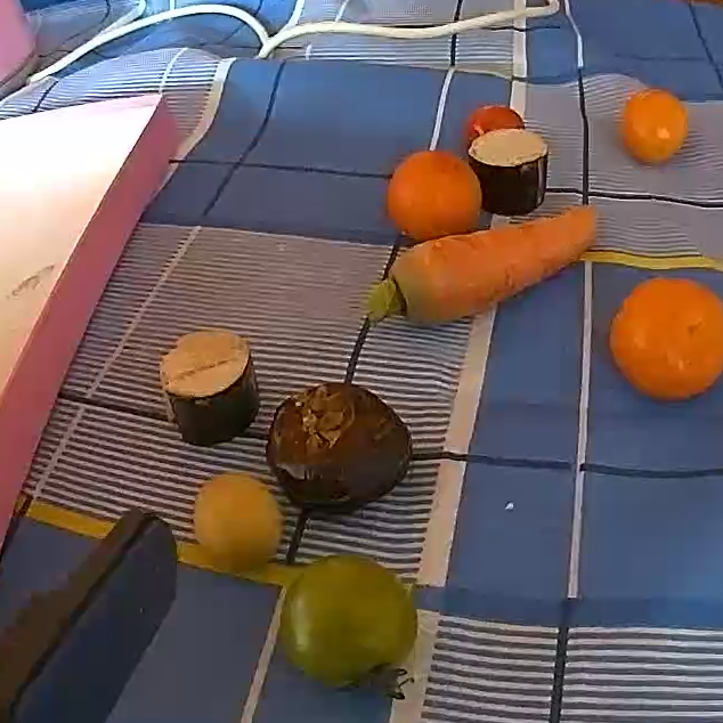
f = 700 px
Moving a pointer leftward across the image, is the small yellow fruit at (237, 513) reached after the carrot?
yes

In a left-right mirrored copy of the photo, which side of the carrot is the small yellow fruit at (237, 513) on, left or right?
right

